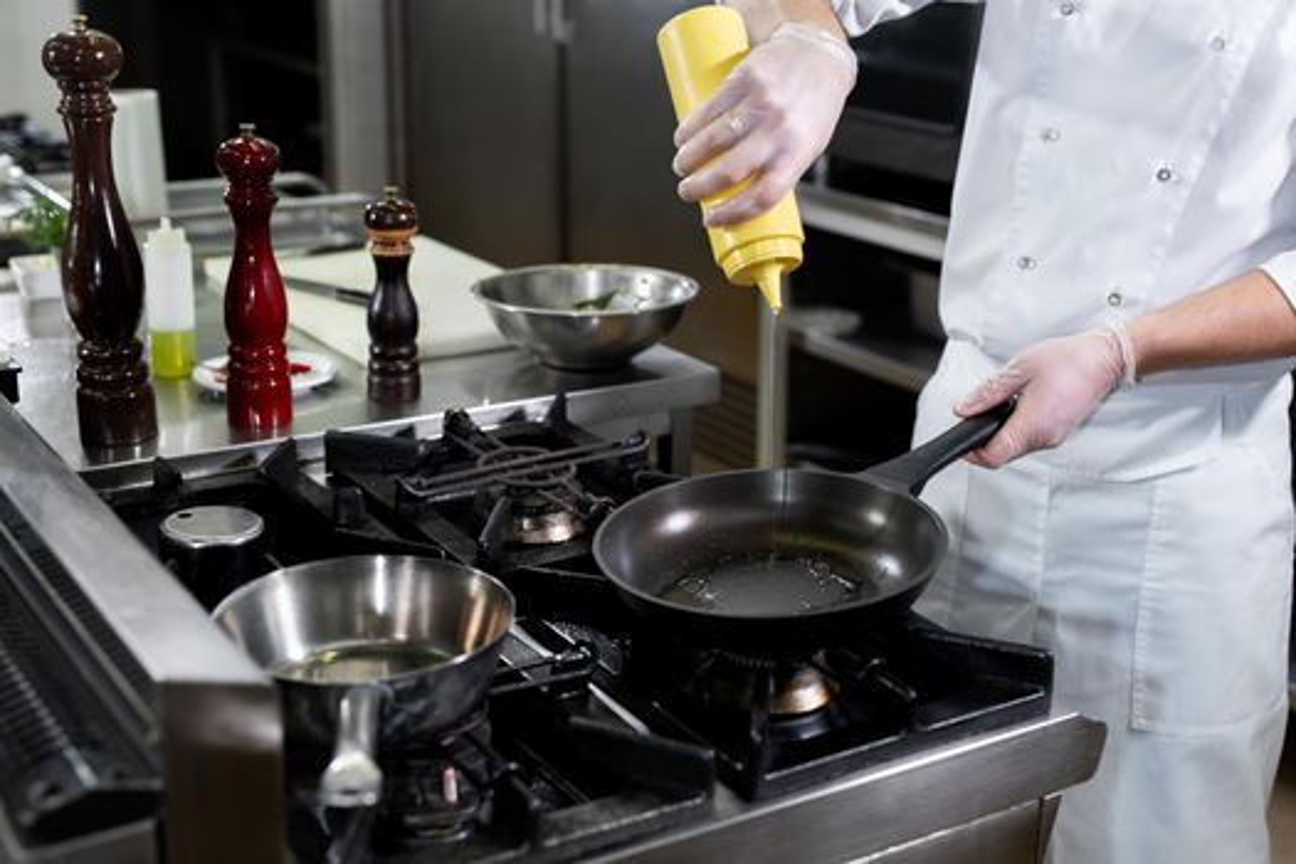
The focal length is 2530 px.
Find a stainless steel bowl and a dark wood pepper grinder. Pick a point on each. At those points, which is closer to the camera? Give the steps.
Stainless steel bowl: pixel (586, 309), depth: about 255.8 cm
Dark wood pepper grinder: pixel (102, 248), depth: about 221.3 cm
Compare the depths: 221.3 < 255.8
Answer: dark wood pepper grinder
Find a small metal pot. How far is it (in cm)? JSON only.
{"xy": [371, 655], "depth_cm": 187.1}
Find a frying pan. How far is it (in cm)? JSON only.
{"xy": [783, 549], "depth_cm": 204.3}
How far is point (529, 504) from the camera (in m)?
2.122
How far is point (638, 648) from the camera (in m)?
1.909
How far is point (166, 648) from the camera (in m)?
1.614
